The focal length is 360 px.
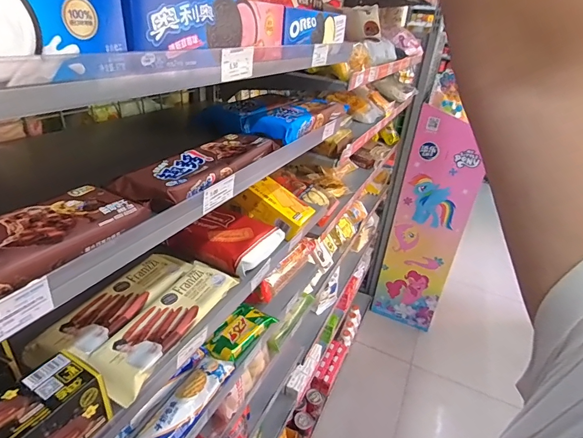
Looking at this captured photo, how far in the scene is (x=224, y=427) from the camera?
0.620m

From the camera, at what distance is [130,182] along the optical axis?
331 mm

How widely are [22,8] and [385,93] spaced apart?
4.333ft

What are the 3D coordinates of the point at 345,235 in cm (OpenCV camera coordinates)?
(16.6, 5.1, 112.5)

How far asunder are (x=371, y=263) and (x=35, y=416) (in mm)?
1664

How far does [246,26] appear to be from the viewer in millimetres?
346

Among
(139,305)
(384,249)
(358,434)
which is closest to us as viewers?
(139,305)

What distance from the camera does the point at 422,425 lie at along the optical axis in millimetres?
1634

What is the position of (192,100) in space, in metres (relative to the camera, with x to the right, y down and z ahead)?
(-0.207, -0.246, 0.760)

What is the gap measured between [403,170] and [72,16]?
154.1cm

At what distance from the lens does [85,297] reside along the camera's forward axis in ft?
1.439

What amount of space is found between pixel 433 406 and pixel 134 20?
1880 mm

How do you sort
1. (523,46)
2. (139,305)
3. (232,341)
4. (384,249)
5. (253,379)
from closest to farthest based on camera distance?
(523,46) → (139,305) → (232,341) → (253,379) → (384,249)

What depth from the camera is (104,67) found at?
227 millimetres

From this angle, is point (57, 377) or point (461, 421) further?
point (461, 421)

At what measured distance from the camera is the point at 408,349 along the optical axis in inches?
69.84

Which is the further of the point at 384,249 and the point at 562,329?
the point at 384,249

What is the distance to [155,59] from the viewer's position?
26.0 centimetres

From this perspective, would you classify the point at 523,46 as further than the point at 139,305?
No

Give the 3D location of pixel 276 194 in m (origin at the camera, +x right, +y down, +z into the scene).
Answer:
(-0.028, -0.043, 0.651)

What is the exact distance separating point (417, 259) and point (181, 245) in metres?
1.410

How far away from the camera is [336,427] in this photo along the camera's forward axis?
1.529 metres

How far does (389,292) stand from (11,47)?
1.879 m
